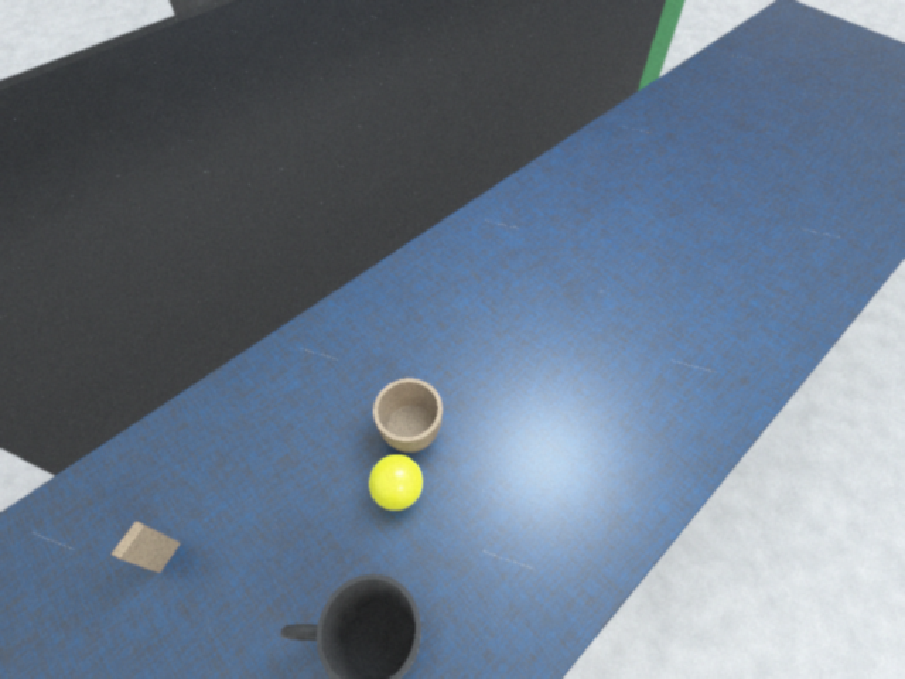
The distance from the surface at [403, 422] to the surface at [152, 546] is 28 centimeters.
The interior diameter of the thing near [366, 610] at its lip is 8 centimeters.
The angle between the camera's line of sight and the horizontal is 57°.
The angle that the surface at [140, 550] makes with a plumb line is 0°.
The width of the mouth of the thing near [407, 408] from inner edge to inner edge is 7 centimeters.
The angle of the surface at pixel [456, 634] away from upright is 90°.
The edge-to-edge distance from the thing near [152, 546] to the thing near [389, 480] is 21 centimeters.
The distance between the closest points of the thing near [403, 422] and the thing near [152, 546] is 23 centimeters.
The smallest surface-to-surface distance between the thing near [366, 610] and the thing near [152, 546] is 16 centimeters.
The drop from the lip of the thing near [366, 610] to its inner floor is 9 centimeters.
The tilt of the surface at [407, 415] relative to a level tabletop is 0°.
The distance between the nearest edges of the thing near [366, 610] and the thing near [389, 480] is 8 centimeters.
